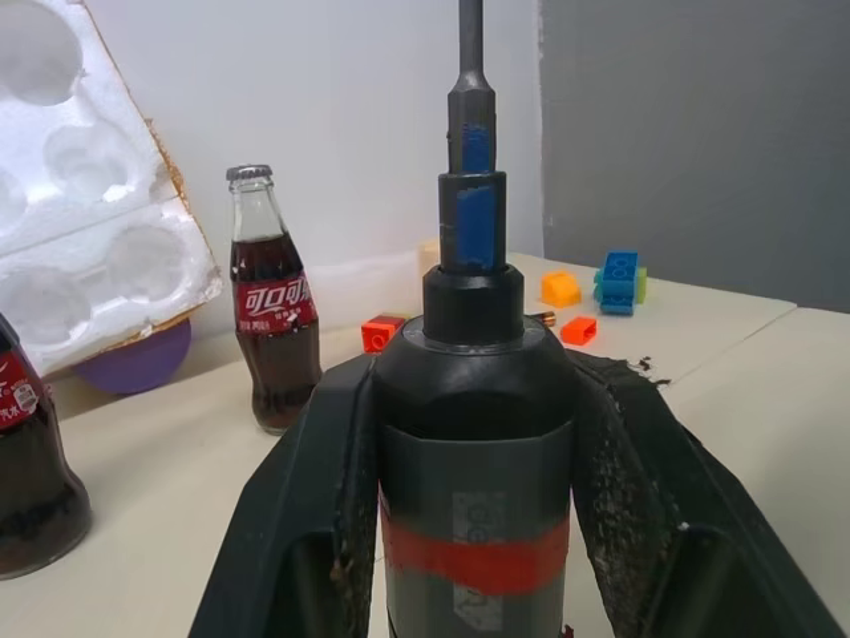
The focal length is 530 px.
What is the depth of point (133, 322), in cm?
41.1
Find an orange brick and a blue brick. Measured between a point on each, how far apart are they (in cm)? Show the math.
Orange brick: pixel (559, 286), depth ≈ 55.8 cm
Blue brick: pixel (620, 265), depth ≈ 52.6 cm
Offset across the image ≈ 5.7 cm
Depth offset = 55.8 − 52.6 = 3.2 cm
Straight-line distance = √(offset across the image² + depth offset²) = √(5.7² + 3.2²) = 6.5 cm
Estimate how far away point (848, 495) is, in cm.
25.2
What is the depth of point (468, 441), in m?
0.077
